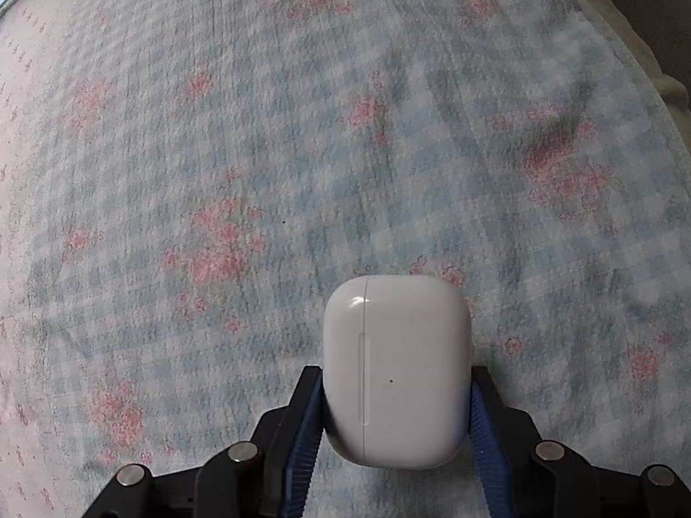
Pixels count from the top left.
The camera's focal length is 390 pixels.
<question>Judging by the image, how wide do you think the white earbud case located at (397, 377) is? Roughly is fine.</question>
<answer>42 millimetres.</answer>
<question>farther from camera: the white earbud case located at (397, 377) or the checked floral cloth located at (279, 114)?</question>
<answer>The checked floral cloth.</answer>
